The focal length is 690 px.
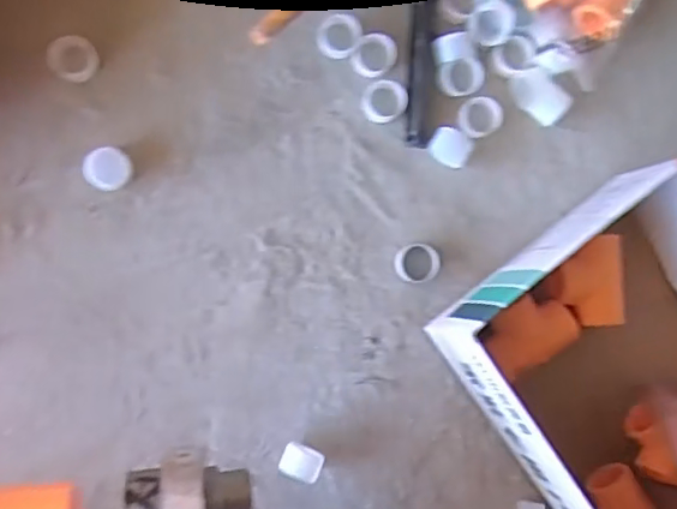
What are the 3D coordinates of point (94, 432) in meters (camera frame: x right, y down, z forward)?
(-0.170, 0.124, 0.476)

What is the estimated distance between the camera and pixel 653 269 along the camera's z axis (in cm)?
52.7

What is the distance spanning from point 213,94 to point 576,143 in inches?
10.94

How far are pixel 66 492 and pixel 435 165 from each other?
0.325 m

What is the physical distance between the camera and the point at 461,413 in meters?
0.509

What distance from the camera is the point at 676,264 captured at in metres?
0.510

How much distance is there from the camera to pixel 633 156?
0.533 metres

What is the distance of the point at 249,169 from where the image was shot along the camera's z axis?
49.6cm

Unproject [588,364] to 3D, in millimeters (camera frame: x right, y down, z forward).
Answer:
(187, 82, 512)

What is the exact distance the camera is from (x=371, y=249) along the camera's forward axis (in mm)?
503

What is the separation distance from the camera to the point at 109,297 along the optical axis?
0.481m

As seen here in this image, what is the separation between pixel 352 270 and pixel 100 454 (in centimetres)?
21.8

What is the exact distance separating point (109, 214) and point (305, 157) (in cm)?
14.5

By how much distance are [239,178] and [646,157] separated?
31.4 centimetres

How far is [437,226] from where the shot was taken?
508 millimetres

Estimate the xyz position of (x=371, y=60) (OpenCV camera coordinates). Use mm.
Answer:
(24, -141, 499)

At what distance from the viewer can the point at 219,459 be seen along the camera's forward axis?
485 mm

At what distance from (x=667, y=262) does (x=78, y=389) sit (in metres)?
0.440
